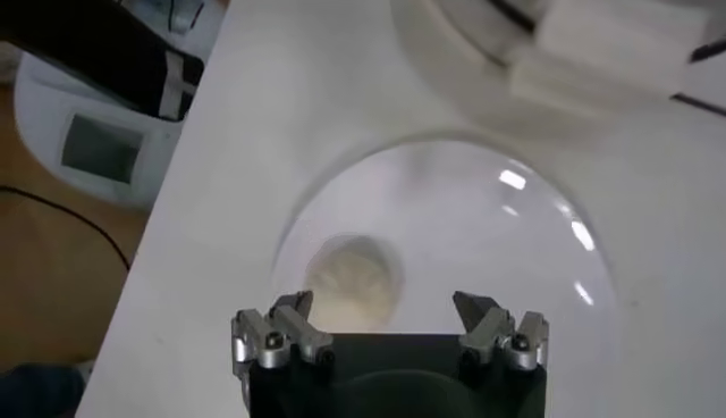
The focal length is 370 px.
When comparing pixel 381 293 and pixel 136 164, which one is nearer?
pixel 381 293

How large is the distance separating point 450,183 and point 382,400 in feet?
0.862

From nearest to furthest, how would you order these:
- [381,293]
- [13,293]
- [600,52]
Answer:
[600,52] < [381,293] < [13,293]

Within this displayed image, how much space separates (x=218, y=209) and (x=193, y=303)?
0.291 ft

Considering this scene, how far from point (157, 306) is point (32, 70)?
35.25 inches

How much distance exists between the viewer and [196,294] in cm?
33.9

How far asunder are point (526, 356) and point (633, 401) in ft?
1.013

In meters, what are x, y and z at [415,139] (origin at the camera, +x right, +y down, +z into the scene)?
(0.049, -0.072, 0.376)

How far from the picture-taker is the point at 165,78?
2.796 ft

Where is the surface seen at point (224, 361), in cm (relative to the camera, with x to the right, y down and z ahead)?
(-12.9, 13.6, 33.2)

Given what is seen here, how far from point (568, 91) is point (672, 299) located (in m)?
0.271

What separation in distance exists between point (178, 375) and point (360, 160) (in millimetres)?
256

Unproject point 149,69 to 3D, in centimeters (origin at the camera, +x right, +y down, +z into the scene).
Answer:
(-48.0, -30.9, 81.0)

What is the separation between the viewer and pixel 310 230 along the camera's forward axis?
33.8 centimetres

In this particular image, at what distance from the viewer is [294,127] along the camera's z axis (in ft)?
1.209

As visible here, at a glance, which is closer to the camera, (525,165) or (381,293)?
(381,293)

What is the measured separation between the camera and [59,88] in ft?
2.797

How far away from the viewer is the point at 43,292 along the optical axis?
1.027 metres

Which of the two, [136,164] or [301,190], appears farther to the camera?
[136,164]

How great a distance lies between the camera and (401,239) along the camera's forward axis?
0.355 metres

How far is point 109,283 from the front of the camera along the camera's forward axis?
1040 mm

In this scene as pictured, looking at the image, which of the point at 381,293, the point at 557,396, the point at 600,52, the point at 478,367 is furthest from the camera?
the point at 557,396

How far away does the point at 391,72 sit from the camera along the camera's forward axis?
0.384 meters
